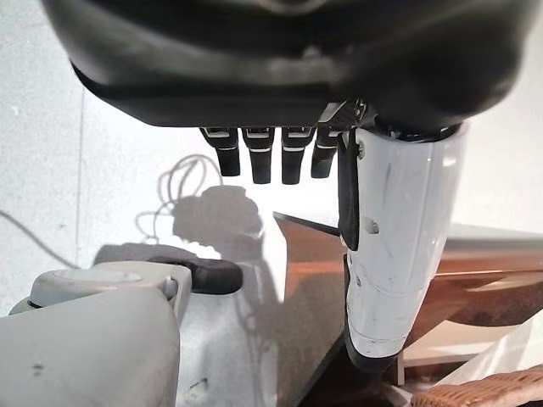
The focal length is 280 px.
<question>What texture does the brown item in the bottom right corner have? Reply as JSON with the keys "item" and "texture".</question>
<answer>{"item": "brown item in the bottom right corner", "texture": "woven"}</answer>
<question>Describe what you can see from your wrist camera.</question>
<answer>A black robotic hand or wrist cover fills the top of the view, with four dark finger-like parts below it and a long white segment pointing down on the right. Beneath is a pale floor with shadows and a thin dark cable, and a white and grey machine part sits at the lower left. On the right are shiny brown surfaces, with something woven in the bottom corner.</answer>
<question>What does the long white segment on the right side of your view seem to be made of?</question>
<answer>Smooth, glossy plastic</answer>
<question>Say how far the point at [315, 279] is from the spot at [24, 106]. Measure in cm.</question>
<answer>62.4 centimetres</answer>
